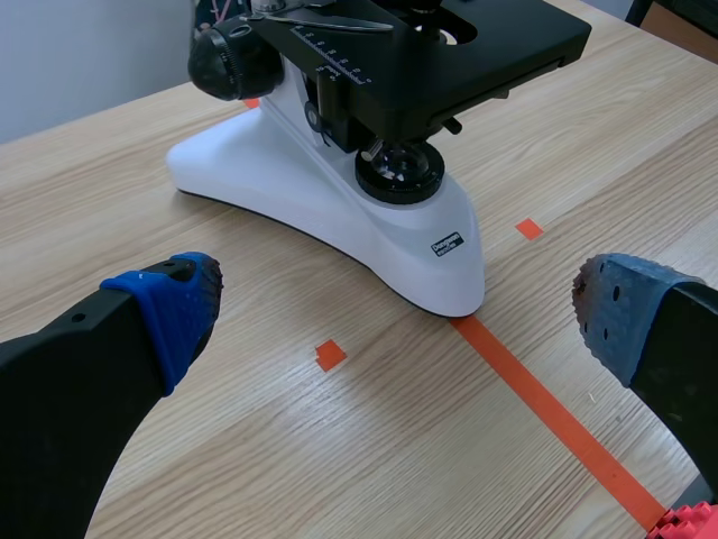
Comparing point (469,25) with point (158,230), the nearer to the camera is point (469,25).
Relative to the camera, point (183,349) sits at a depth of 3.9 in.
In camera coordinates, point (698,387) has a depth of 3.1 in.
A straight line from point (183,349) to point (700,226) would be 18.6 in long.
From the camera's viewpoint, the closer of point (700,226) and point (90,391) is point (90,391).
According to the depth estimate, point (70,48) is 42.4 in from the camera.
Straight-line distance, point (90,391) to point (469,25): 9.5 in.
